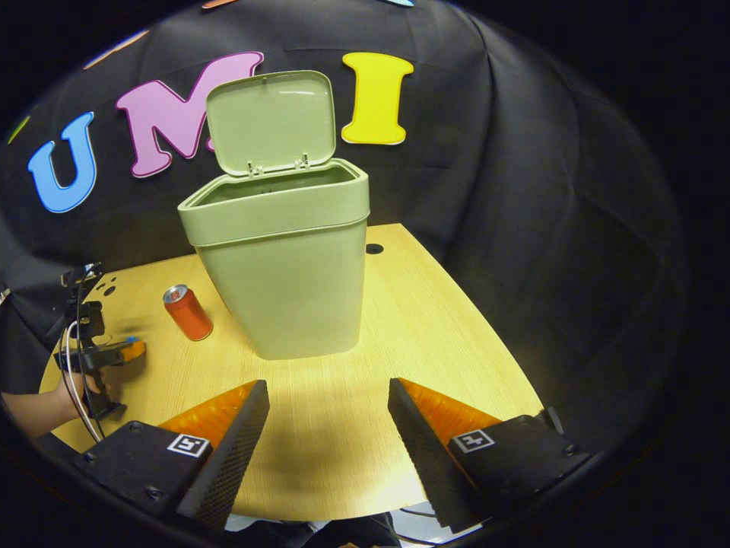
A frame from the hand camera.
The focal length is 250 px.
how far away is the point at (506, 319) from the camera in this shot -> ~66.4 cm.
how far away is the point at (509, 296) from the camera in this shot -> ~63.6 cm.
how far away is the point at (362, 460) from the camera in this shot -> ~22.4 cm.
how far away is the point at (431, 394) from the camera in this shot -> ~11.9 cm.
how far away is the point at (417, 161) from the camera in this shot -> ~55.4 cm.
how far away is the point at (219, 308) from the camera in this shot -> ~44.8 cm.
